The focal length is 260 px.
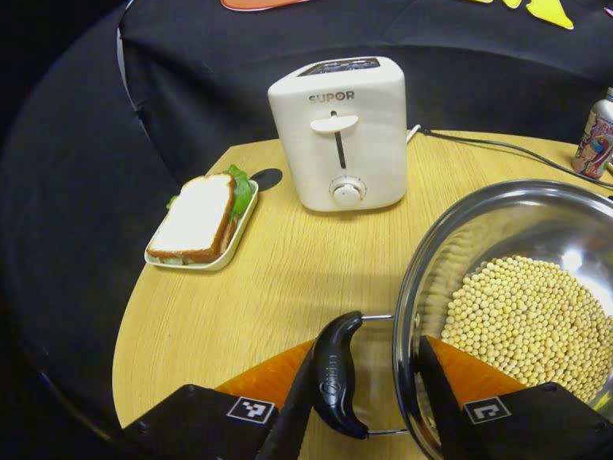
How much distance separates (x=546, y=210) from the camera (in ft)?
0.42

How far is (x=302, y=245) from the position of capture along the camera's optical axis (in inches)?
9.59

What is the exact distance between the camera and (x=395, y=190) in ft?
0.76

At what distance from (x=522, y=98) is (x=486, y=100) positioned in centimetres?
9.6

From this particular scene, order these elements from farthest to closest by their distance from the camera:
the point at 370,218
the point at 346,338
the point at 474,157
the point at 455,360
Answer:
the point at 474,157 → the point at 370,218 → the point at 346,338 → the point at 455,360

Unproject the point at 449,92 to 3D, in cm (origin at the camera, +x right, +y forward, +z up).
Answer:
(25.8, 37.6, 31.9)

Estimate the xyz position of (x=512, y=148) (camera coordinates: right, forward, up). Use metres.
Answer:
(0.318, 0.289, 0.159)

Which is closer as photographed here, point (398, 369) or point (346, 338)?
point (398, 369)

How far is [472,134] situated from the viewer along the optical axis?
1.104ft

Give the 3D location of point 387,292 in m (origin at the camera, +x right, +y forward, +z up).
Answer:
(0.062, 0.187, -0.057)

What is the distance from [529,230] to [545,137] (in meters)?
0.53

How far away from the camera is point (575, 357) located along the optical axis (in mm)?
79

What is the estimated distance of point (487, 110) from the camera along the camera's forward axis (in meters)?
0.38

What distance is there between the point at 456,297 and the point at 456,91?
0.47 m

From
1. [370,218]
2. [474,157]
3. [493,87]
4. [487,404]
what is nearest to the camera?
[487,404]

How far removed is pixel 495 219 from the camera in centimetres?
14.1

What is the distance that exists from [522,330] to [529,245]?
8.3 cm

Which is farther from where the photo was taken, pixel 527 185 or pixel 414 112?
pixel 414 112

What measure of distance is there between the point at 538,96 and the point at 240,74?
0.65 metres

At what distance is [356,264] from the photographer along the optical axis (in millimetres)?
214

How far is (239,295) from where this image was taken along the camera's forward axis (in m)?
0.22

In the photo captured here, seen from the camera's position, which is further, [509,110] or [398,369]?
[509,110]

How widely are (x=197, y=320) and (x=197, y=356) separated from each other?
0.04 m
